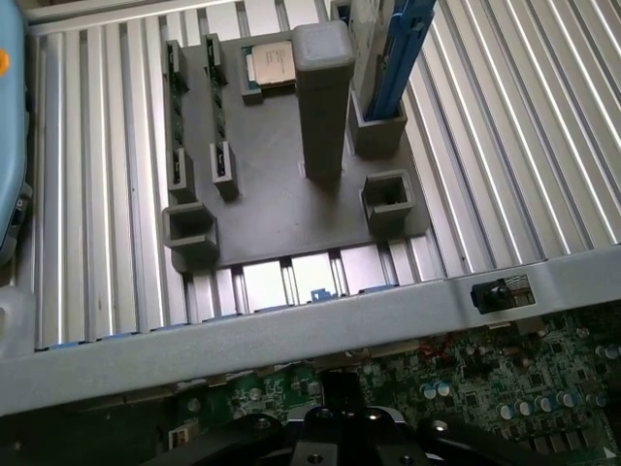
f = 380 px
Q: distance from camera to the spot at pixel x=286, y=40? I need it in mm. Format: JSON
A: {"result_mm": 357}
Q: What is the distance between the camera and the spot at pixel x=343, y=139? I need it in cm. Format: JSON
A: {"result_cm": 27}
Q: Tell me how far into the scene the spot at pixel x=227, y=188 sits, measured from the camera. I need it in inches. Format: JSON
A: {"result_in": 12}
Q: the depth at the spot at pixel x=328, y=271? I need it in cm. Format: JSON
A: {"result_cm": 30}
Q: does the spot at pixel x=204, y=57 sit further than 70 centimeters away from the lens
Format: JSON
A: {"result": false}
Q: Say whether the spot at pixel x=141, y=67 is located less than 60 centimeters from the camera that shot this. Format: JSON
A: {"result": true}
